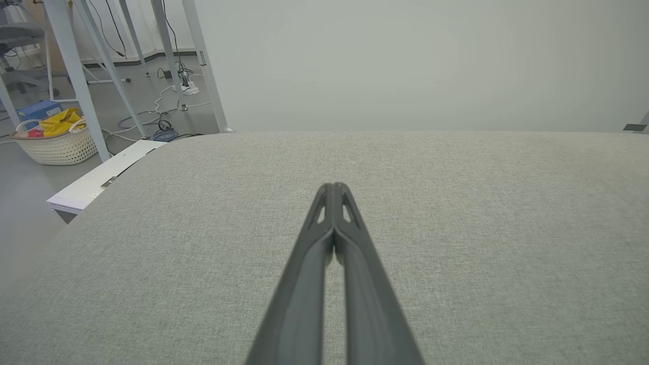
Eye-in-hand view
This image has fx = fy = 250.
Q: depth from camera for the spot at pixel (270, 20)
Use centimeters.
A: 55.4 centimetres.
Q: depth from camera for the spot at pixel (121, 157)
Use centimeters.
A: 77.1 centimetres.
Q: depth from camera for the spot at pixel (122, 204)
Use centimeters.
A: 32.0 centimetres.
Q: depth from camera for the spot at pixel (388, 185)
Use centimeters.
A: 31.2 centimetres.
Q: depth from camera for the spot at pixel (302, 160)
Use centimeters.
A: 36.8 centimetres.
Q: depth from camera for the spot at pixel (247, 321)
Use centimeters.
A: 19.6 centimetres.
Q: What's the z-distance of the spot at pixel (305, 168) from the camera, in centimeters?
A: 35.1 centimetres.
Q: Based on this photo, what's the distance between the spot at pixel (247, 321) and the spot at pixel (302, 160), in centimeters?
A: 22.3 centimetres.
